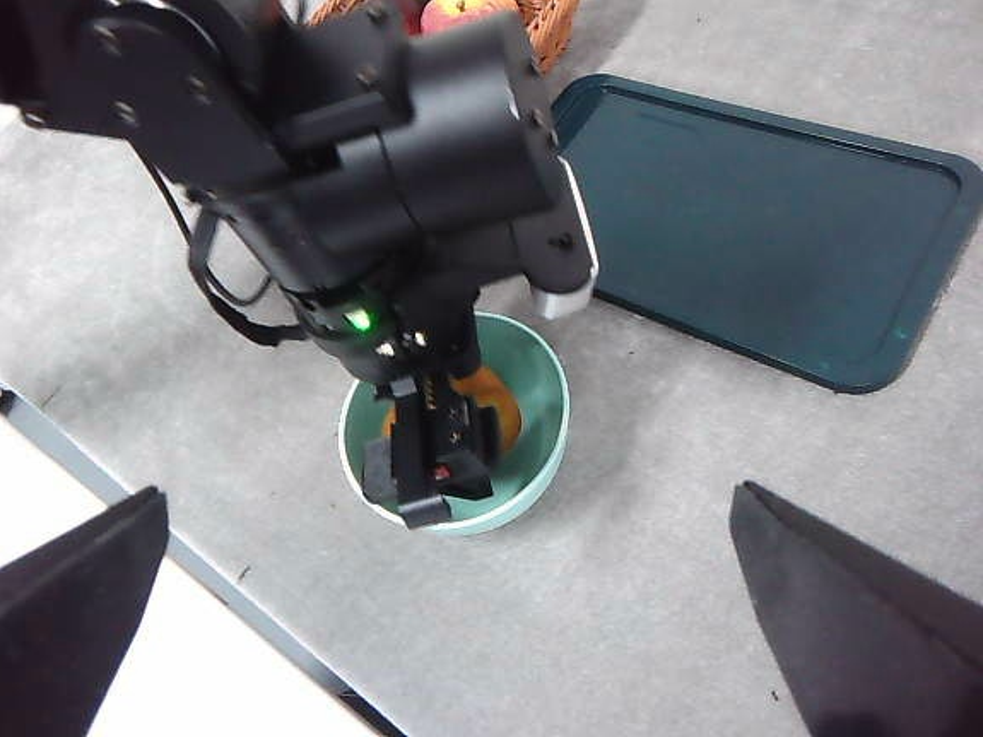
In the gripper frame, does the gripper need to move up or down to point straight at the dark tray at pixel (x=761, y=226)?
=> Down
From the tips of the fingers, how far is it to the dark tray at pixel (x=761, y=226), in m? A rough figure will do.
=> Approximately 0.39 m
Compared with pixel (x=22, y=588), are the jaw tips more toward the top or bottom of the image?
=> Top
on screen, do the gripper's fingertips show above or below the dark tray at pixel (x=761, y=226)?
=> Below
